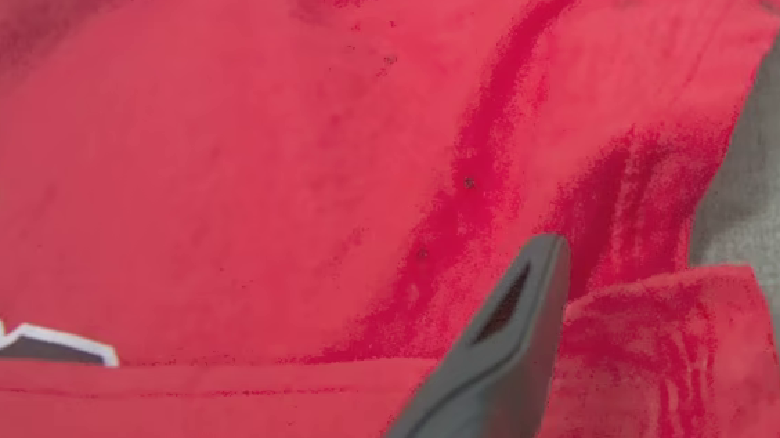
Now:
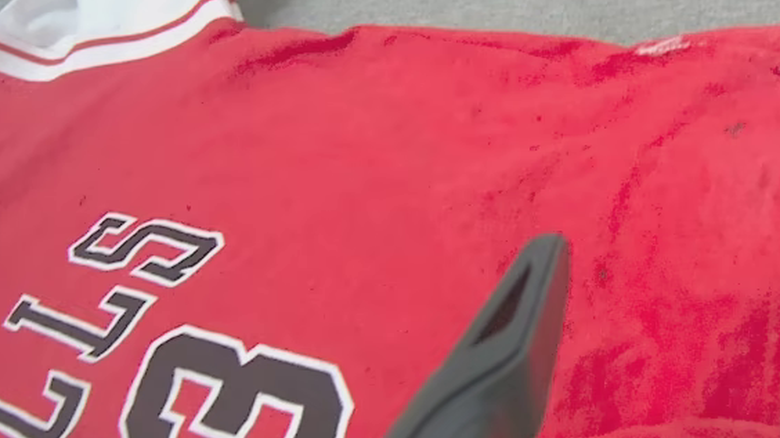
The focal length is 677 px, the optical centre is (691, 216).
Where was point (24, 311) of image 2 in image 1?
out of view
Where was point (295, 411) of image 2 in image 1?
out of view
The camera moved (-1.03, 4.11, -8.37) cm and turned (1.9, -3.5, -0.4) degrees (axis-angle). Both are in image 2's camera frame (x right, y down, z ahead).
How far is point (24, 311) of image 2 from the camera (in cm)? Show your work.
Match in image 1: out of view, so can't triangulate
Depth ≈ 23.7 cm
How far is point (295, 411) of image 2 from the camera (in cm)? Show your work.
Match in image 1: out of view, so can't triangulate
Depth ≈ 19.7 cm
